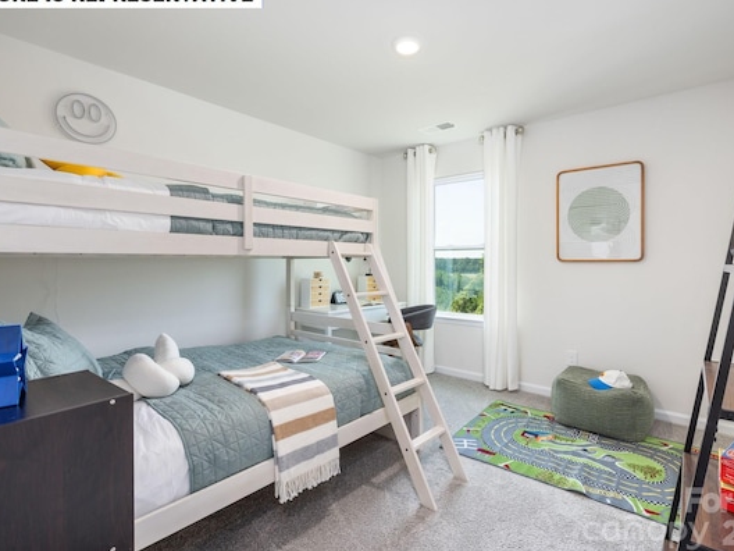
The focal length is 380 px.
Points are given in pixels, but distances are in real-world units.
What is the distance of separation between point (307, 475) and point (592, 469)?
1.62 meters

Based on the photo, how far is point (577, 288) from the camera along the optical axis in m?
3.14

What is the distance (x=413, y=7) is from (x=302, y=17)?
22.2 inches

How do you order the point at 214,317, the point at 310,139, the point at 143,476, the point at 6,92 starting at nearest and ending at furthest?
the point at 143,476, the point at 6,92, the point at 214,317, the point at 310,139

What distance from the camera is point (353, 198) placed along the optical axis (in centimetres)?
237

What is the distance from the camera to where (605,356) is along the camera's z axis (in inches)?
119

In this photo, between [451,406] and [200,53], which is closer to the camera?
[200,53]

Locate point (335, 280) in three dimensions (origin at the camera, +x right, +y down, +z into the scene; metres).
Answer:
(-0.31, 0.05, 3.96)

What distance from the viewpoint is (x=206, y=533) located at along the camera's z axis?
1.74 metres

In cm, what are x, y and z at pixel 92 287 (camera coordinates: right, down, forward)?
(-171, 7, 249)

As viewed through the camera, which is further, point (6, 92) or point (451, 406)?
point (451, 406)

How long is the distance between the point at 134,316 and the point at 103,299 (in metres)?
0.21

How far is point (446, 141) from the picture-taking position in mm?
3867

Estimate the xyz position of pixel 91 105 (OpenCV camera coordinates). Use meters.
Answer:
(-1.70, -1.06, 2.46)

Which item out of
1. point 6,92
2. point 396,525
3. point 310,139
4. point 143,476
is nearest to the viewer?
point 143,476

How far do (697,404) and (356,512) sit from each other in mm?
1483

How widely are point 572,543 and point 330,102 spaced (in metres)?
3.06

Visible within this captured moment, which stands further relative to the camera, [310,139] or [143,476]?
[310,139]

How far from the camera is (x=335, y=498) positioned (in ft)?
6.46

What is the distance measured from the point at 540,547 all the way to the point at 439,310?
2633 millimetres

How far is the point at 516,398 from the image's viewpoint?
3270 millimetres

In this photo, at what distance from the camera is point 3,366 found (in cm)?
83

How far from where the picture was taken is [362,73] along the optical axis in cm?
250
